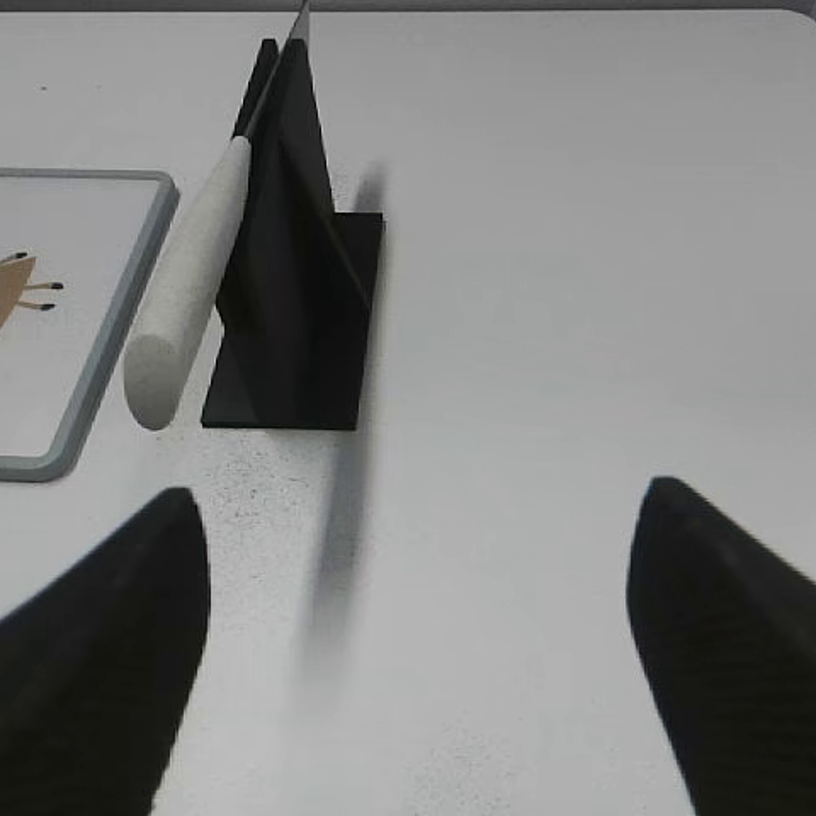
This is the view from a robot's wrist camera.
How far does the black knife stand at (294, 289) lie from the point of view of this shot?
That's 39.9 cm.

Is the gripper pointing at the black knife stand at (294, 289) tightly enough, meaning within 3 cm? Return a boolean.
false

Fingertips to the white handle at (192, 281), what's the distance?
That's about 18.2 cm.

